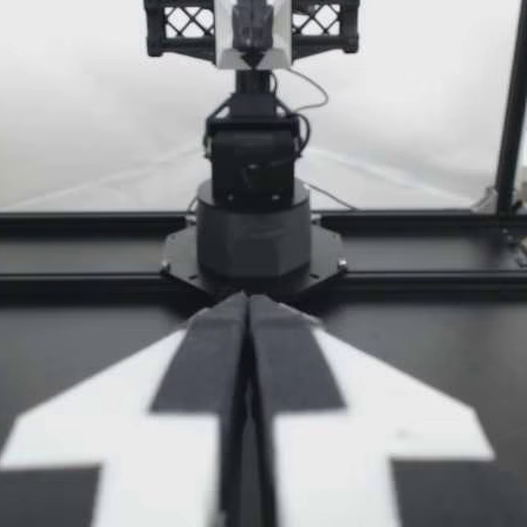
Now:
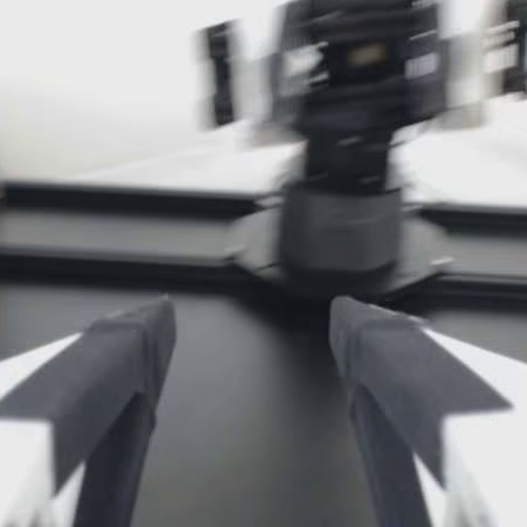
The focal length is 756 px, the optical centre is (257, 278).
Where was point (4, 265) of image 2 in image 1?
out of view
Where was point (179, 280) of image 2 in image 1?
[118, 296]
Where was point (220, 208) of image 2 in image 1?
[150, 227]
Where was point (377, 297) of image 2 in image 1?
[287, 297]
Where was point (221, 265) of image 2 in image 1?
[159, 277]
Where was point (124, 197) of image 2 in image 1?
[61, 223]
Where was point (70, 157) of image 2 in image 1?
[6, 189]
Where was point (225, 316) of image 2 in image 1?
[162, 324]
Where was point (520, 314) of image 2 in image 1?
[415, 303]
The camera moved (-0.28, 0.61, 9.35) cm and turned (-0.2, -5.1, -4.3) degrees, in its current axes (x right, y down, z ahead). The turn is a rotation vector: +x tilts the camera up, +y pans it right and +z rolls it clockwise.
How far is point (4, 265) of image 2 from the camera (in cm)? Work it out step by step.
Match in image 1: out of view, so can't triangulate
Estimated depth ≈ 70.0 cm
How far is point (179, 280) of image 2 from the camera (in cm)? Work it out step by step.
Match in image 1: (118, 296)
Lens distortion: small
Corrected for the turn = (118, 296) rotated by (0.2, 5.1, 4.3) degrees = (186, 285)
Disparity in x = 186 - 179 = 7 px, too small to triangulate
Estimated depth ≈ 68.6 cm
